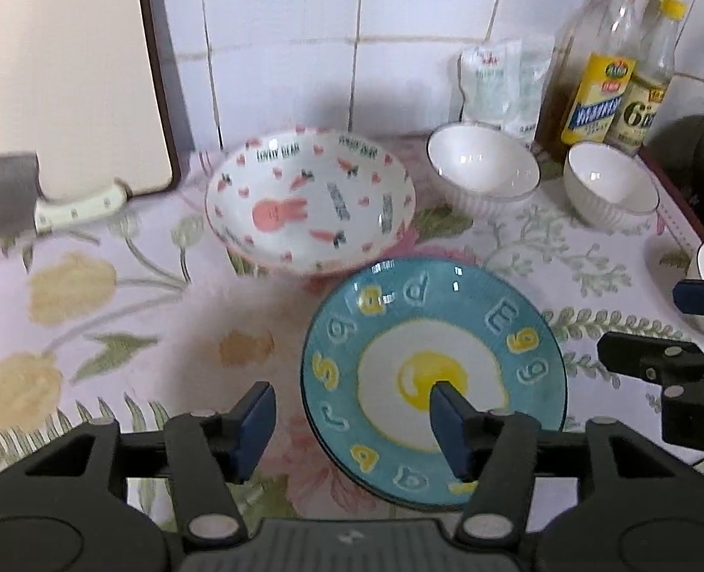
Input: What is the distance between the camera and point (370,86)? Report lengths in inches. A rough figure will do.
Output: About 19 inches.
Input: How much larger is the depth of point (687,302) than that of point (512,517)? Report lengths in inches. A rough figure will do.
Output: About 6 inches.
Input: Depth reading at point (338,477)? Report lengths in inches. A rough figure will do.
Output: About 12 inches.
Input: Report the depth value at point (497,269). Report lengths in inches. A rough figure will do.
Output: About 17 inches.
Input: which is nearer, point (571,391) or point (355,100)
Output: Point (571,391).
Input: Judging from the image, how far is point (338,477) from point (370,86)? Report lengths in inches. A rough figure will do.
Output: About 16 inches.
Input: Say how far point (355,100) is from point (512,517). Report lengths in inches. A rough figure will do.
Output: About 20 inches.
